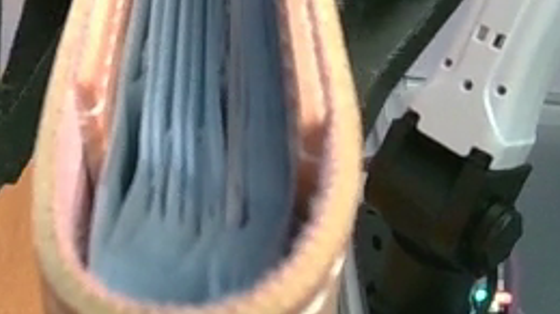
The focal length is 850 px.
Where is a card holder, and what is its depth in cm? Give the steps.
Location: (197, 177)
Edge pixels: (35, 195), (358, 195)
Size in the image = 358 - 35 = 323 px
True size ≈ 1.9 cm
Depth = focal length * true size / size in the image = 850 * 1.9 / 323 = 5.0 cm
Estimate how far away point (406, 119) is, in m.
0.495
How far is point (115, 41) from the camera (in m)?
0.063
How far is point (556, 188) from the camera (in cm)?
70.8
